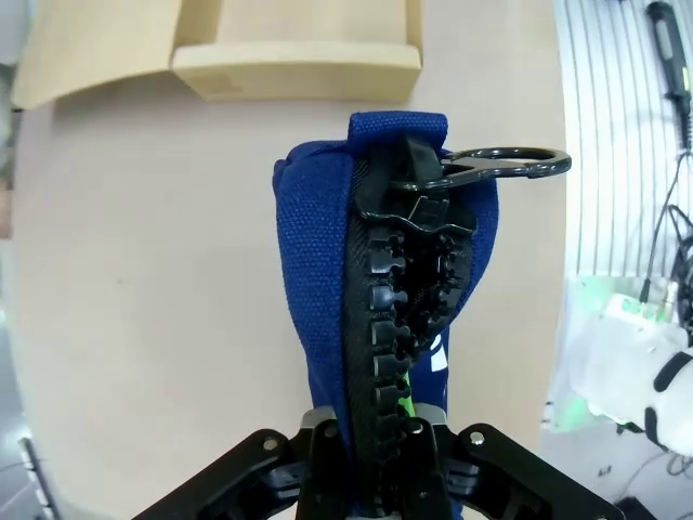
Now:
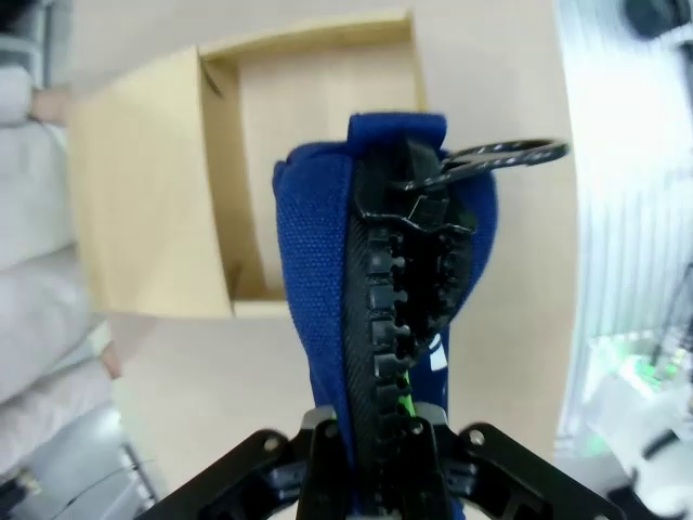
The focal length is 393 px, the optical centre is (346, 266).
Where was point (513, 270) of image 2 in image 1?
[498, 111]
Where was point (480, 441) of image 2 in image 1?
on the gripper
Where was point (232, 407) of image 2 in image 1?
[132, 273]
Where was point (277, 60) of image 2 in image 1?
out of view
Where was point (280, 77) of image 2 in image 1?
out of view
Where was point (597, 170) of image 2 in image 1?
[569, 94]
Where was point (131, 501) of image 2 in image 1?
[30, 502]
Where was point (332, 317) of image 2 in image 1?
moved
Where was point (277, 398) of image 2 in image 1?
[193, 256]
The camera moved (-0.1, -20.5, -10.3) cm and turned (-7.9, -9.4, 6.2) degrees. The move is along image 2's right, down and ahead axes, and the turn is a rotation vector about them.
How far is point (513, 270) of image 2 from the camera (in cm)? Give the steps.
Match in image 1: (498, 111)
Lens distortion: too large to triangulate
Estimated depth ≈ 37.8 cm
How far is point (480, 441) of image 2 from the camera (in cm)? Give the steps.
Match in image 1: it moves with the camera, so can't triangulate
Estimated depth ≈ 10.6 cm
